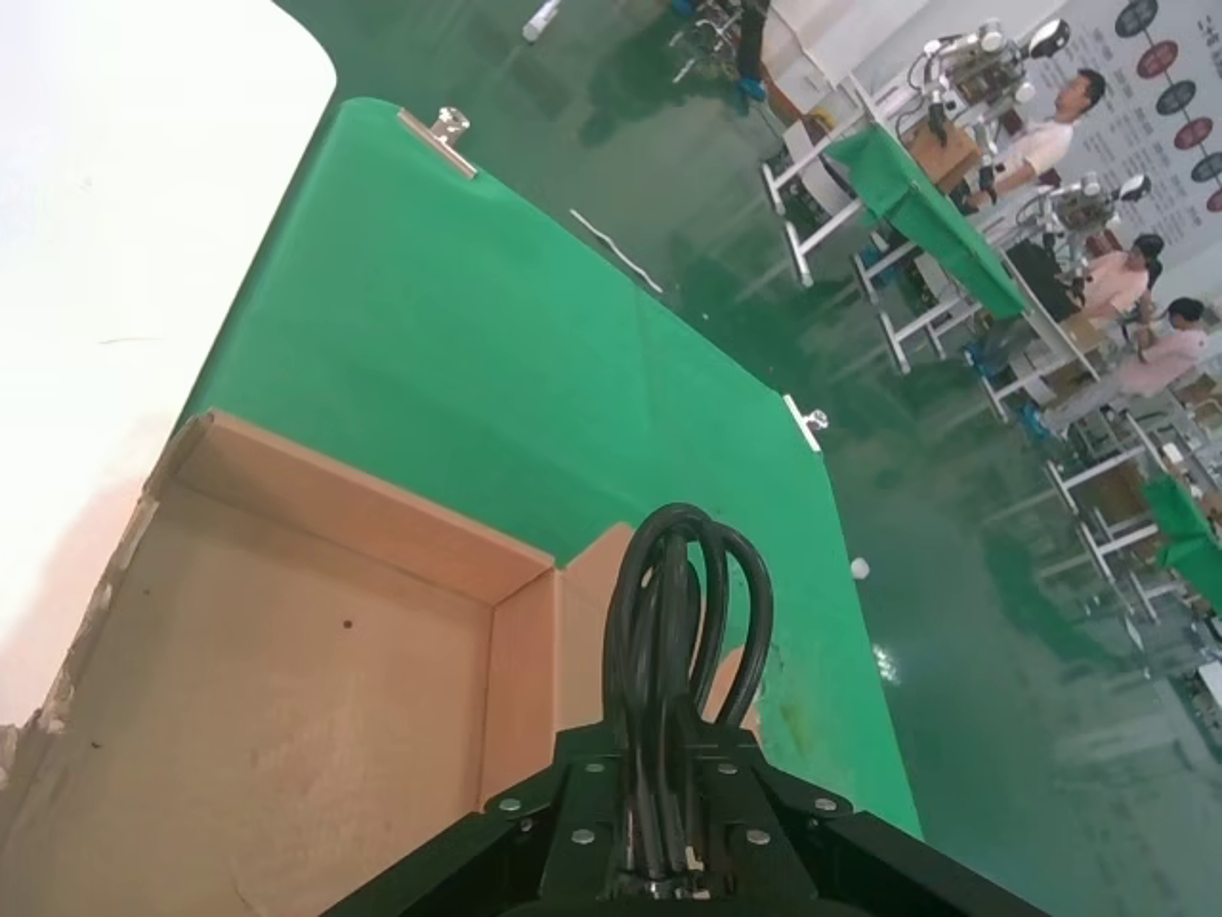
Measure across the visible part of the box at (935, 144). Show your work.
Physical size ≈ 37.5 cm
Edges: (916, 125), (966, 175)
Size in the image = √((966 − 916)² + (175 − 125)²) = 71 px
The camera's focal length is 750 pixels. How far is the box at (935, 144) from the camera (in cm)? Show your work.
Distance = focal length × physical size / size in the image = 750 × 37.5 / 71 = 396.1 cm
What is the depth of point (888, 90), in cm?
404.6
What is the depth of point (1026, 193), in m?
4.614
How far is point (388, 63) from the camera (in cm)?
223.0
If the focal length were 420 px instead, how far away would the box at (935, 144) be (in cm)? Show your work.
Distance = focal length × physical size / size in the image = 420 × 37.5 / 71 = 221.8 cm
